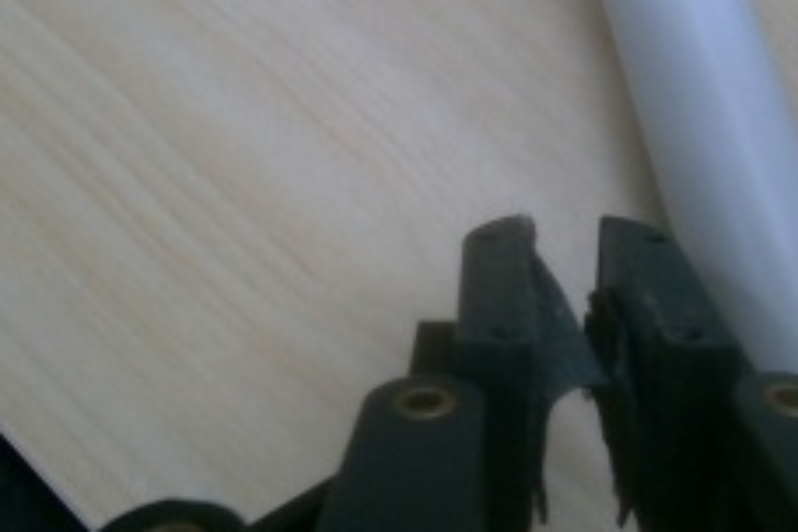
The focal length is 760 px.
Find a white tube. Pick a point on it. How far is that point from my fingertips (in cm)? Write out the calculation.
Where the fingertips would meet: pixel (552, 271), depth ≈ 11.2 cm
White tube: pixel (747, 222), depth ≈ 13.3 cm
Forward = object depth - fingertip depth = 13.3 - 11.2 = 2.1 cm
Right of the fingertips ≈ 3.6 cm
Down from the fingertips ≈ -0.7 cm
Total distance = √(forward² + right² + down²) = √(2.1² + 3.6² + (-0.7)²) = 4.2 cm
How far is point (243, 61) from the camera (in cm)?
15.0
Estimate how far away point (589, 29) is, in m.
0.158
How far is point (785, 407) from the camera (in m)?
0.070
